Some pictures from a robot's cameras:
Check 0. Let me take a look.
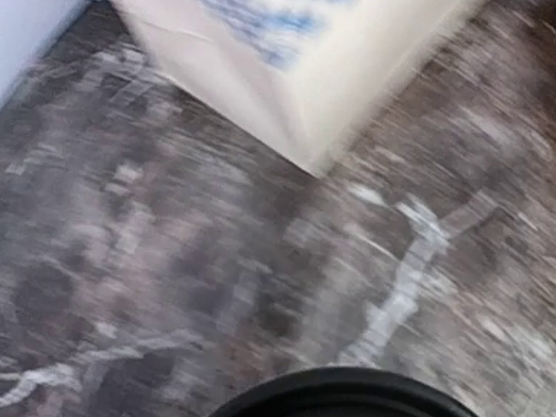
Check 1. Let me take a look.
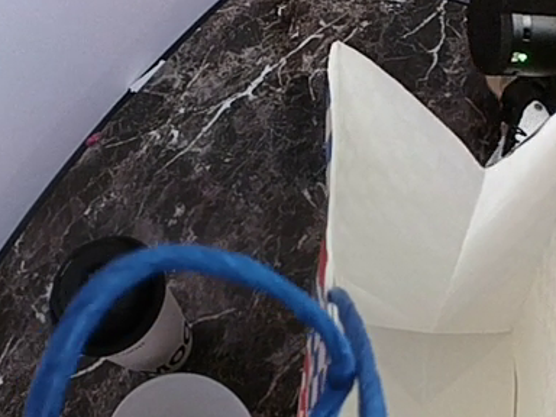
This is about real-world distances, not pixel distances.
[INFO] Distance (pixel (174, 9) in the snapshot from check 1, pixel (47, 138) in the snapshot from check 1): 25 cm
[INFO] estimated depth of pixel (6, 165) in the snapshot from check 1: 50 cm
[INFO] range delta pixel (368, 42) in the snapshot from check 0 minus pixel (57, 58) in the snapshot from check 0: -14 cm
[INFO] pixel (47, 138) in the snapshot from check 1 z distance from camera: 54 cm
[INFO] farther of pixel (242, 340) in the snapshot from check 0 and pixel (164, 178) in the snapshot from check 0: pixel (164, 178) in the snapshot from check 0
